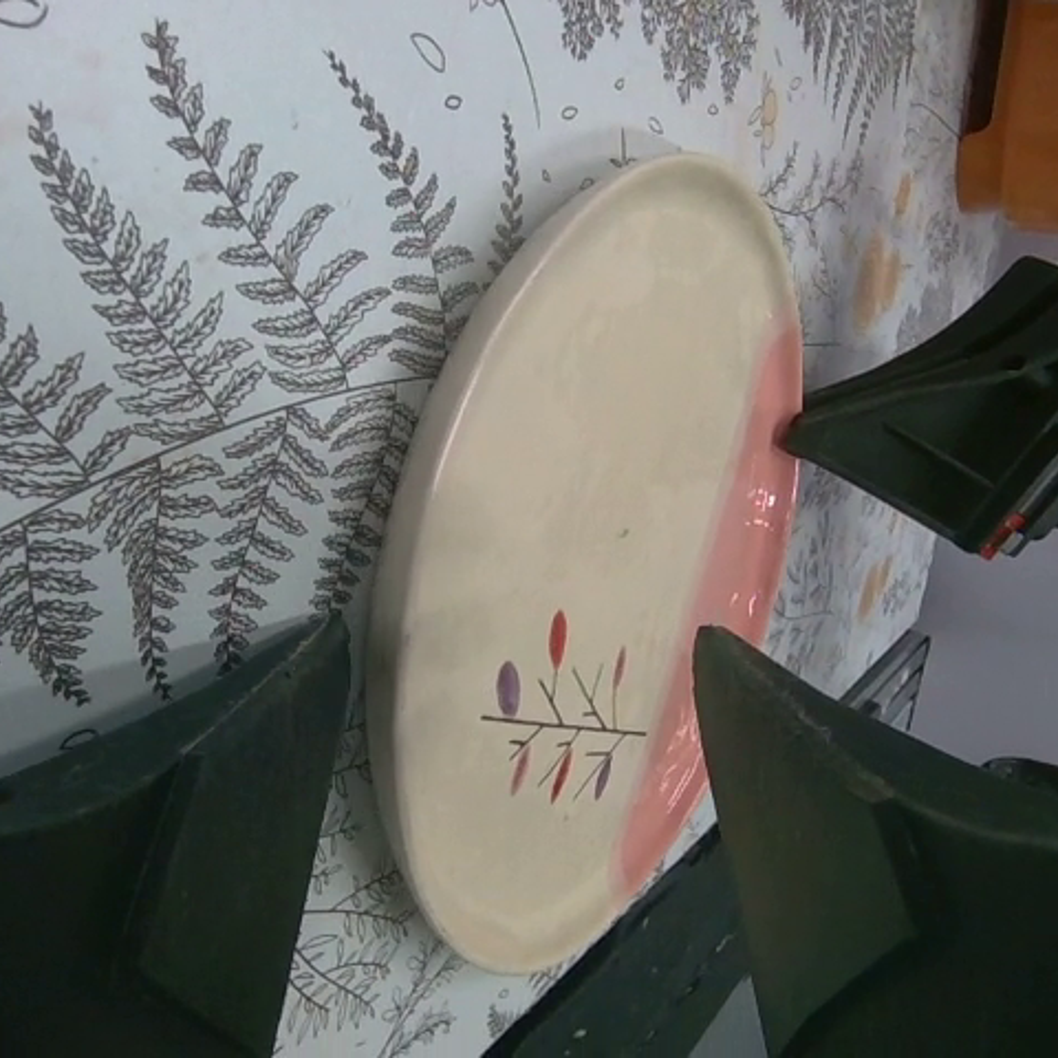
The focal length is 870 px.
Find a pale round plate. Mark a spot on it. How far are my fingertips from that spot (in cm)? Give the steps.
Where the fingertips would meet: at (514, 641), depth ≈ 14.9 cm
Pale round plate: at (596, 501), depth ≈ 21.0 cm
Forward = object depth − fingertip depth = 21.0 − 14.9 = 6.1 cm
Right of the fingertips ≈ 1.9 cm
Down from the fingertips ≈ -2.7 cm
Distance = √(forward² + right² + down²) = √(6.1² + 1.9² + (-2.7)²) = 6.9 cm
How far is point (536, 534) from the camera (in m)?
0.191
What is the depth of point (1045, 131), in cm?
44.5
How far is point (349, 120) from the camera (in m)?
0.132
